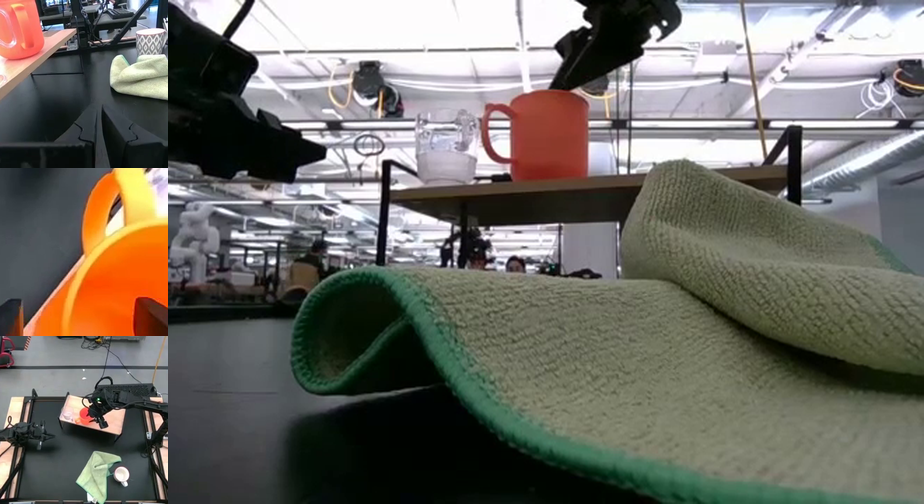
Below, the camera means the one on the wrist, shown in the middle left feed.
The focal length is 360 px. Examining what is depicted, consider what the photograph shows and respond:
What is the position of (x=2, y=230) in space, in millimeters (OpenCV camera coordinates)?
(-82, -21, 355)

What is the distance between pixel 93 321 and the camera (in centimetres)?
19.8

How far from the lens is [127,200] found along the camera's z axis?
0.141 meters

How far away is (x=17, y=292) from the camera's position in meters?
0.341

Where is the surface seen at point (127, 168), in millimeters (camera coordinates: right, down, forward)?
(17, -34, 148)

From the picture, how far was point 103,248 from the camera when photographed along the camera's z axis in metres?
0.121

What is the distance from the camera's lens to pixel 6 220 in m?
0.359

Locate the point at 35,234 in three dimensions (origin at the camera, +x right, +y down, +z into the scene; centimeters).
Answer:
(-5.1, -1.8, 36.4)

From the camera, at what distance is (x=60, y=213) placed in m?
0.380

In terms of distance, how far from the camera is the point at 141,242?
0.145 metres

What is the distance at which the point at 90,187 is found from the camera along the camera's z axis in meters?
0.400

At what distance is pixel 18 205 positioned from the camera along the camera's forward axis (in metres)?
0.369
